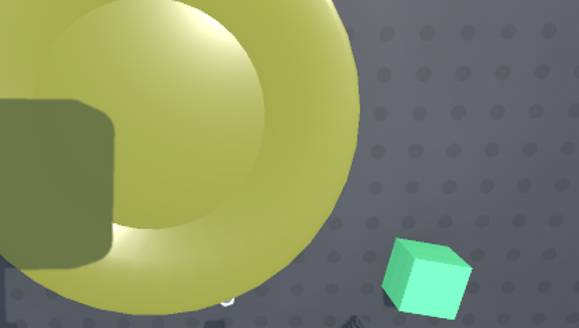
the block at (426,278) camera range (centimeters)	33.0
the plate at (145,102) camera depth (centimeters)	30.9
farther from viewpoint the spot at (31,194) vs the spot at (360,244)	spot at (360,244)
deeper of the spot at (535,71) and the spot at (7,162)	spot at (535,71)
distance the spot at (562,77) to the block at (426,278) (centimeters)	13.2
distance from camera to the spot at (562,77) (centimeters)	34.8
